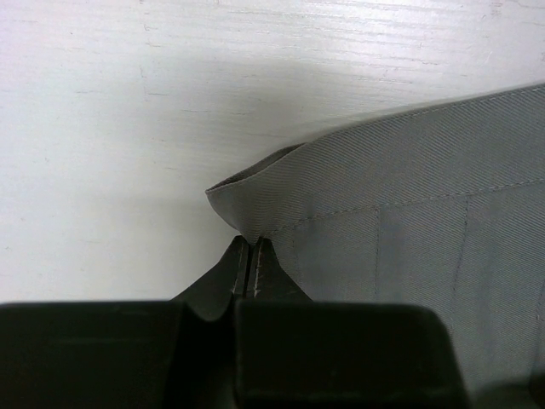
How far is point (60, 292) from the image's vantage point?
0.20 metres

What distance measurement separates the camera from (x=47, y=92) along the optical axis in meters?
0.15

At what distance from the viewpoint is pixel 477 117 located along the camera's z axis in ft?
0.44

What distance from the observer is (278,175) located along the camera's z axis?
151mm

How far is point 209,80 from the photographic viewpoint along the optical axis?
139 mm

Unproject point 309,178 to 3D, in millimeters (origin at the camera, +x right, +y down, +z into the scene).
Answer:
(19, -13, 149)

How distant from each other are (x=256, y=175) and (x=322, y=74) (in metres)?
0.05

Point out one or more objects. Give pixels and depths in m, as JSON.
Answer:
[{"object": "tabletop", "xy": [128, 128], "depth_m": 0.152}, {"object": "clothing", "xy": [409, 213], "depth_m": 0.154}]

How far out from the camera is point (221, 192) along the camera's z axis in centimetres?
16.0

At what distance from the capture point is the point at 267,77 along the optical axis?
0.450 feet

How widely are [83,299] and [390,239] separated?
18.3 centimetres

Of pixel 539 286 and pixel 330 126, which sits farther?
pixel 539 286

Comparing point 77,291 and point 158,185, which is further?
point 77,291

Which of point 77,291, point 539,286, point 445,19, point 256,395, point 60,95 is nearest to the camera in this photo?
point 256,395

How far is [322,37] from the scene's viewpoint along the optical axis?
0.13m

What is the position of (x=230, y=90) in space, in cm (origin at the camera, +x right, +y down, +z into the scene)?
(-1.6, -4.9, 14.0)

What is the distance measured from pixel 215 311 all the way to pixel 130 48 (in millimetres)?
119

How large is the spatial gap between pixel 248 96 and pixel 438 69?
77mm
